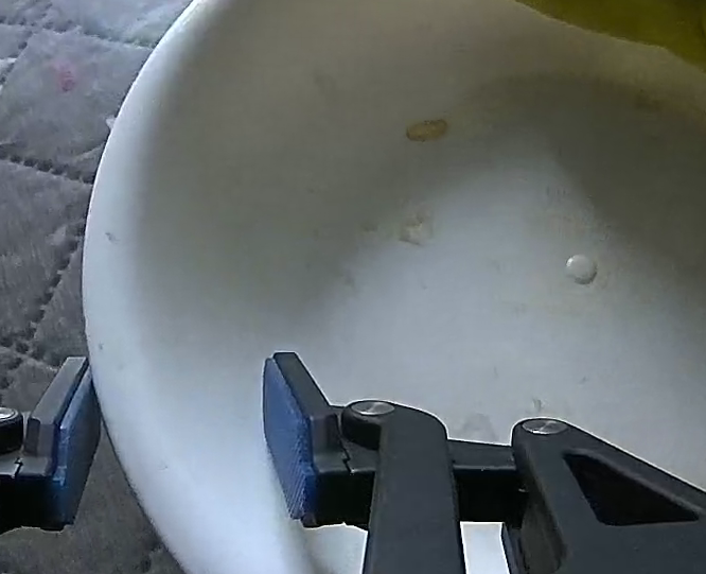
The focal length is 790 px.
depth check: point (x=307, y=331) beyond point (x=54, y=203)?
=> no
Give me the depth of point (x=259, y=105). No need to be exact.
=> 198 mm
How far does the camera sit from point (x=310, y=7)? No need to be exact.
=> 206 mm
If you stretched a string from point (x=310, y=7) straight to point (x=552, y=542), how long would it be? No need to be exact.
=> 165 mm
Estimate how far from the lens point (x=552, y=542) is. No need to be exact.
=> 81 mm
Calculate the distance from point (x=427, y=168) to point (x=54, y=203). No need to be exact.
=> 107 mm
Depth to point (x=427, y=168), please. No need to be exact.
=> 214 mm
